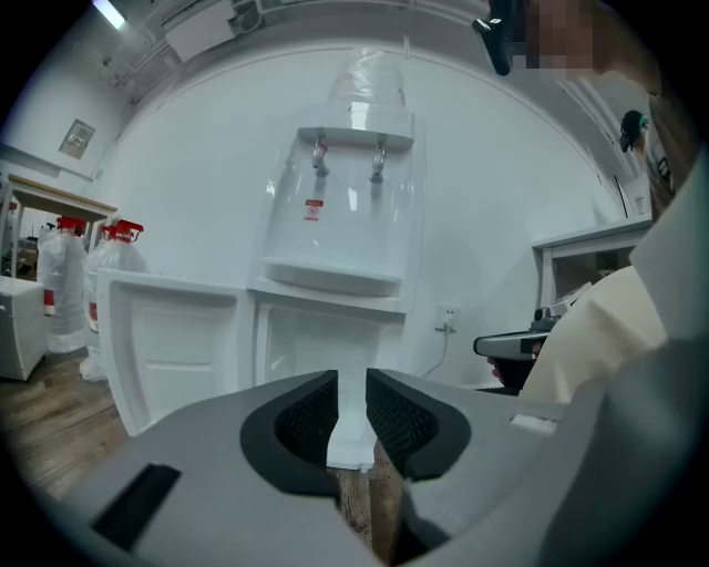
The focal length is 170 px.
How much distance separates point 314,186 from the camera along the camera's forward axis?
11.85 inches

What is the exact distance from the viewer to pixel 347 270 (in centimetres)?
23.5

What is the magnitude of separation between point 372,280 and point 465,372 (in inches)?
25.28

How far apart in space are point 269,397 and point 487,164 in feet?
3.457

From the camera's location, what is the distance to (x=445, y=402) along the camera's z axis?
0.180 feet

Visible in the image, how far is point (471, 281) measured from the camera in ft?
1.833

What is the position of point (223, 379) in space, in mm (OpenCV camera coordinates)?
(-272, 199, 265)

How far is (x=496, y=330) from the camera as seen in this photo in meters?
0.555

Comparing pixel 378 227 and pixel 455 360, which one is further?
pixel 455 360

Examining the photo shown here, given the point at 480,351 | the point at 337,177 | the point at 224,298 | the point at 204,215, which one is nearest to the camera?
the point at 480,351

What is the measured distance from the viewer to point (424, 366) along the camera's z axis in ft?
1.831

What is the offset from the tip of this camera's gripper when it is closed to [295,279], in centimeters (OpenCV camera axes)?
(-10.1, -5.9, 14.3)

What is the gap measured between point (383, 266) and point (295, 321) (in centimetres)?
31.1

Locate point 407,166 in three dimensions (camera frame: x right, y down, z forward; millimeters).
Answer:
(106, -237, 291)

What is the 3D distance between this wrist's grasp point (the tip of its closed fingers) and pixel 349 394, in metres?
0.458

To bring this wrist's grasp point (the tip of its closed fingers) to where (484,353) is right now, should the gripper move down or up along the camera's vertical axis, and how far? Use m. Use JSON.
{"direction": "down", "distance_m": 0.044}

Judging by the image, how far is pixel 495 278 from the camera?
558 mm

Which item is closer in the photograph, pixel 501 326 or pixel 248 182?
pixel 248 182

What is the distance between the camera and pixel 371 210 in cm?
30.1

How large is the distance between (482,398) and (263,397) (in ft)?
0.336

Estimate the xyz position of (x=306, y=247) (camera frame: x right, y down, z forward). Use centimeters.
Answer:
(-8.9, -6.6, 29.8)

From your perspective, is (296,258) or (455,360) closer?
(296,258)

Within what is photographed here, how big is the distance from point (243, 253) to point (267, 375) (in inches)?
12.77

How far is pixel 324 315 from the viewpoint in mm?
306

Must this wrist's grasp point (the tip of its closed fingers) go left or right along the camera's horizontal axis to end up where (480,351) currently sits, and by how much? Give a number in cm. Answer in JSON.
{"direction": "right", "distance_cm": 16.6}

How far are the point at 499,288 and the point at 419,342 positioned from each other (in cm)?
40.5

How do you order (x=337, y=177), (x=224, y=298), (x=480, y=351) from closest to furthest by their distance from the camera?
(x=480, y=351)
(x=224, y=298)
(x=337, y=177)
